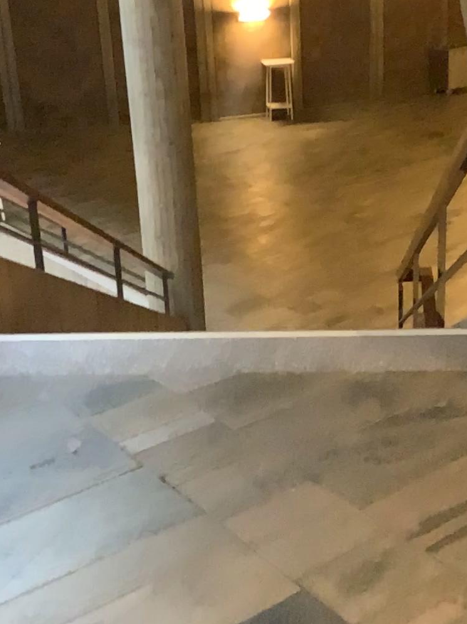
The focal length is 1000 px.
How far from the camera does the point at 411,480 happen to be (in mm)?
2686

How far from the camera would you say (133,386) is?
332 centimetres

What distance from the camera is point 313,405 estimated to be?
3.13m

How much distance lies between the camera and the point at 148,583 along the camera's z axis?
2.34 m

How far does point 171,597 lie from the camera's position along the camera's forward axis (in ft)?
7.52

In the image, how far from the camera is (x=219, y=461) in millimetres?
2838

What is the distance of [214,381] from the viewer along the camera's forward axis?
332 centimetres

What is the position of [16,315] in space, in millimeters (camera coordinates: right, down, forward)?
(-889, 13, 4163)

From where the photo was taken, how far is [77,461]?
2.88 metres

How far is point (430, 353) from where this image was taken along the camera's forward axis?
11.1ft
